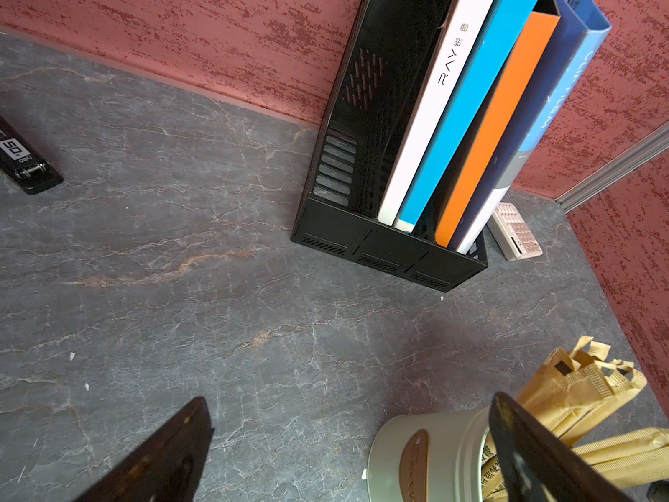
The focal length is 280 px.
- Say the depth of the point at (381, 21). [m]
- 0.394 metres
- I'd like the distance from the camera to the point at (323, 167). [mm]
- 460 millimetres
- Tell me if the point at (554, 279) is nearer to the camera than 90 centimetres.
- yes
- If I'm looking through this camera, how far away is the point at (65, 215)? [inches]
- 12.0 inches
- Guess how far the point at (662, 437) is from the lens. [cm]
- 15.6 centimetres
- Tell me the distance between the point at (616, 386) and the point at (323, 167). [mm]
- 409 millimetres
